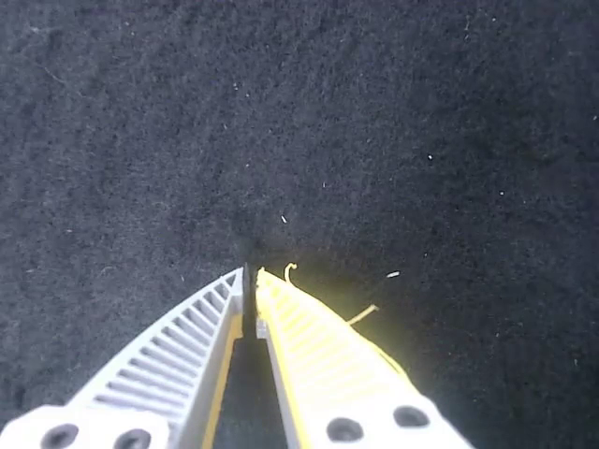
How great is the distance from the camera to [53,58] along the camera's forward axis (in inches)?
5.45

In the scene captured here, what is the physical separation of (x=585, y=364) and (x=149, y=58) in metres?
0.17

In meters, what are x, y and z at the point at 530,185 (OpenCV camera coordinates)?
(0.081, -0.011, 0.142)

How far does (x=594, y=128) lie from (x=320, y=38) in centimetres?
9.8

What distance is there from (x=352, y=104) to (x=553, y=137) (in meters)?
0.07

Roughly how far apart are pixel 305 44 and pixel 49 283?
4.43 inches

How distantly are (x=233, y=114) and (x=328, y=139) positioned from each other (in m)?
0.03

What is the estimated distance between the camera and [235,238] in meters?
0.14

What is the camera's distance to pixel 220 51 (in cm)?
14.1

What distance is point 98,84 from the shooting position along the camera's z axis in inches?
5.45

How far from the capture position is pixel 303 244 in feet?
0.45

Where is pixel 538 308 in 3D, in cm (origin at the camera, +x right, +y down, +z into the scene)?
(8.1, 2.9, 13.9)

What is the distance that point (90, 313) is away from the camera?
133 millimetres

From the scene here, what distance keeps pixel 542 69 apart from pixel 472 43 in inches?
1.01

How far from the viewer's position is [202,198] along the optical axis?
13.7 centimetres

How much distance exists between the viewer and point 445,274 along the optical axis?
13.9 cm

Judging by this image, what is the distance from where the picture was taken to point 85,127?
0.450 feet

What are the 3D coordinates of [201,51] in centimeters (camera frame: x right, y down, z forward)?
(-2.9, -5.5, 14.1)
